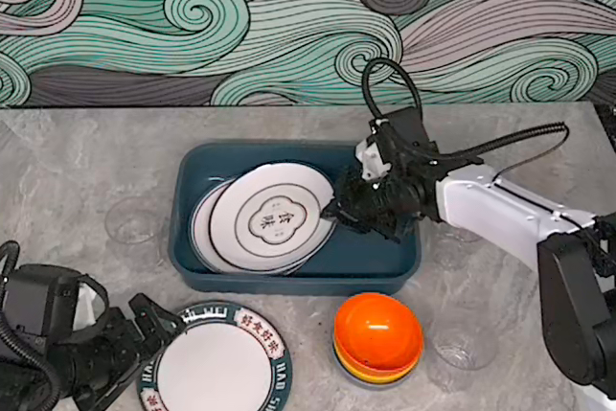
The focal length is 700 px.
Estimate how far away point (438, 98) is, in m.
1.28
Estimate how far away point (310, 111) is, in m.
1.26
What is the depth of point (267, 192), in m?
1.08
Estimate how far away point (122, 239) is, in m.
1.04
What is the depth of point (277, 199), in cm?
106.1
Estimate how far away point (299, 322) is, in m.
0.98
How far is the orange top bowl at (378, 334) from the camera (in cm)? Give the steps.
True size ≈ 10.9 cm
Edges: (346, 302), (409, 365)
Size in pixels = √((409 − 346)² + (365 − 302)²) = 89 px
Distance = focal length × true size ÷ size in pixels = 700 × 10.9 ÷ 89 = 85.7 cm
